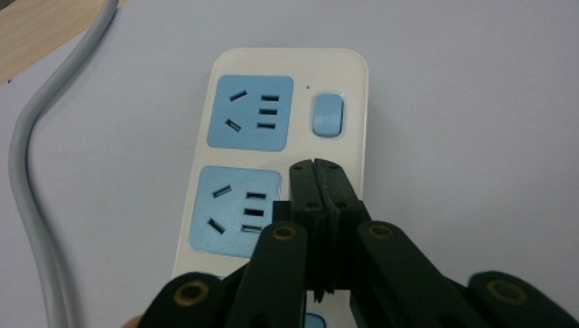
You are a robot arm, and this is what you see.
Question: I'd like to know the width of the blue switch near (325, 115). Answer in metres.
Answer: 0.011 meters

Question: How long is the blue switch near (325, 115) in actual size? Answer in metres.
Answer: 0.018 meters

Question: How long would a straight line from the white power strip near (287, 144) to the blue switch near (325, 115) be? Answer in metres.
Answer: 0.019 meters

